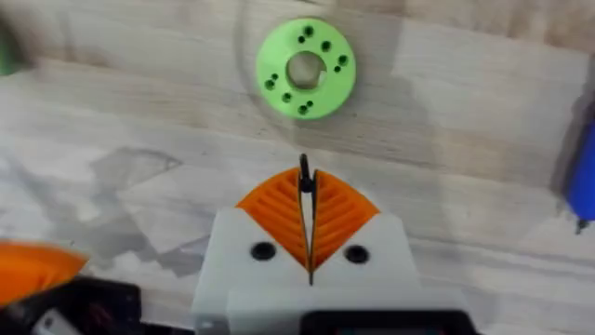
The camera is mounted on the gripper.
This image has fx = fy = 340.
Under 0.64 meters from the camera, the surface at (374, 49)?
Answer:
Yes.
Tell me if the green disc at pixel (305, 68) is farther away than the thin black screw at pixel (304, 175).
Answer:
Yes.
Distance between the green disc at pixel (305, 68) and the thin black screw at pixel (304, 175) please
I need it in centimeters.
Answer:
16.3 centimeters.
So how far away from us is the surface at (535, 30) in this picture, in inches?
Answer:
11.8 inches.
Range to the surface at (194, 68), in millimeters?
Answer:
326 millimeters.
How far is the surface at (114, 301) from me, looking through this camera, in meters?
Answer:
0.457 meters.
